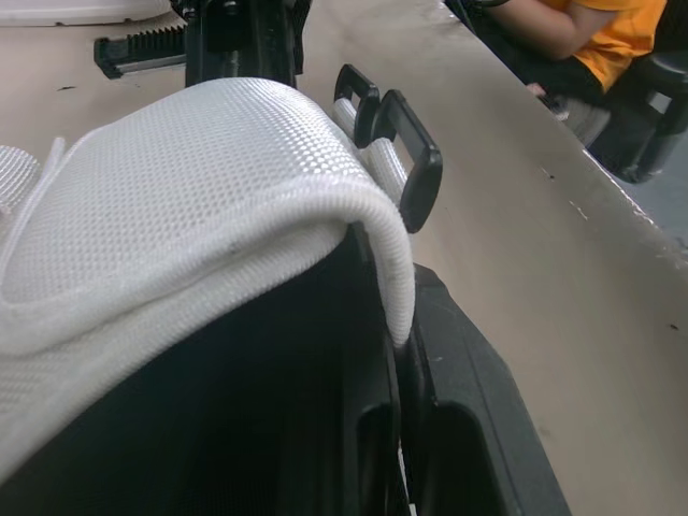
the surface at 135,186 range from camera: 66 mm
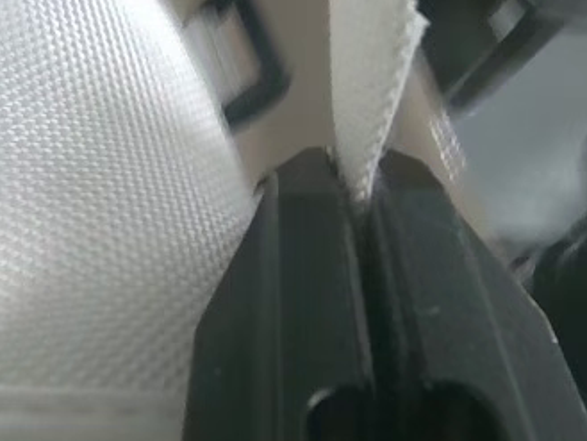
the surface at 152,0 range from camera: 113 mm
